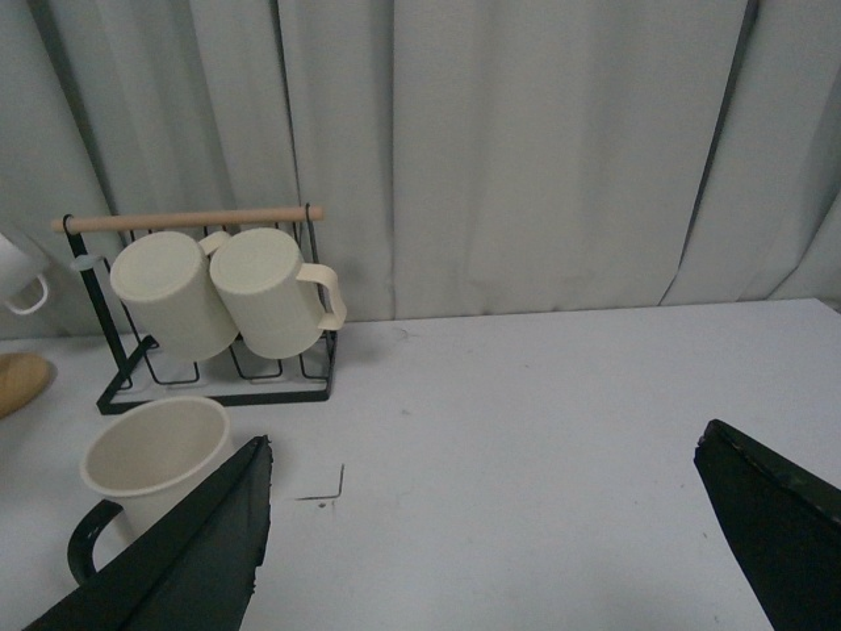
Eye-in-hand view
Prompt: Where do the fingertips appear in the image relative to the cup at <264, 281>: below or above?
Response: below

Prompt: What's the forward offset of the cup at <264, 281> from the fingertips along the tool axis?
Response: about 29.9cm

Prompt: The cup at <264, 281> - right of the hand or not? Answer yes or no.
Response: no

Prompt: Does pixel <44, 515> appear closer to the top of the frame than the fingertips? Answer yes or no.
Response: no

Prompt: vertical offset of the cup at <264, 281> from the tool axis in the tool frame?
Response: 11.1cm down

